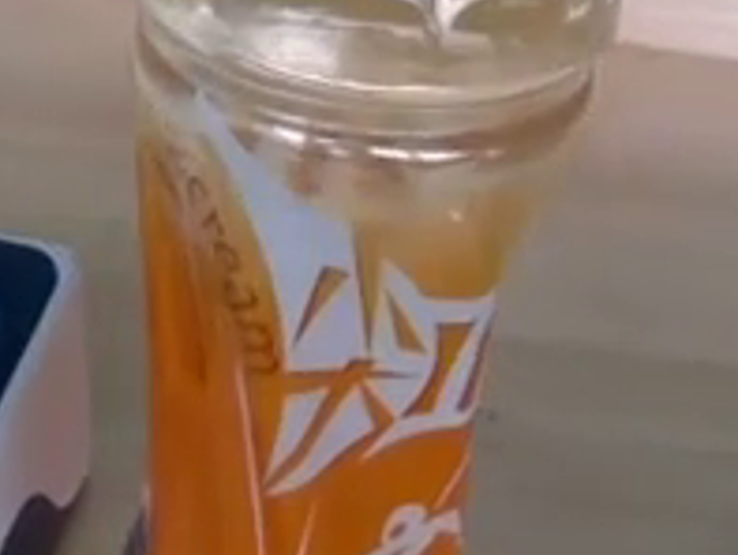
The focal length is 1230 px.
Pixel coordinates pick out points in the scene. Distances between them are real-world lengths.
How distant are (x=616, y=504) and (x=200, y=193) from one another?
20.6 centimetres

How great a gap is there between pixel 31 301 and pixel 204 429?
8.8 centimetres

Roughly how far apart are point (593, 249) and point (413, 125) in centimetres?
29.2

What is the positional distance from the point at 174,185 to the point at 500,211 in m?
0.04

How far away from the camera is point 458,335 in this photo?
0.572 ft

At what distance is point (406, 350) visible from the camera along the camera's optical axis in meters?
0.17

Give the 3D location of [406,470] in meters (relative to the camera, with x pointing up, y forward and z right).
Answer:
(-0.030, 0.195, 0.005)

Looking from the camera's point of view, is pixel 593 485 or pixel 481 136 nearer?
pixel 481 136

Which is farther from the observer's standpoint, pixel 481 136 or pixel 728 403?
pixel 728 403

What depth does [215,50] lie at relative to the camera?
5.82 inches

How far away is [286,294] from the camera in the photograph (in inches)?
6.41

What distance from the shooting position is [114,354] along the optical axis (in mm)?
349

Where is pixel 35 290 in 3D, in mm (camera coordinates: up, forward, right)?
(-3, 262, -73)

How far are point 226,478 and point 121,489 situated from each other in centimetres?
12.7

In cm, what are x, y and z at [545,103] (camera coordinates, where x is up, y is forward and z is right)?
(2.1, 15.4, 2.1)

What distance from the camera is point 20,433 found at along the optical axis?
0.802ft

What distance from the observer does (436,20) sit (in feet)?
0.47

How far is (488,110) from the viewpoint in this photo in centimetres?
15.0

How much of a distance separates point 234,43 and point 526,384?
237 mm

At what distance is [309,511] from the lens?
0.625 feet
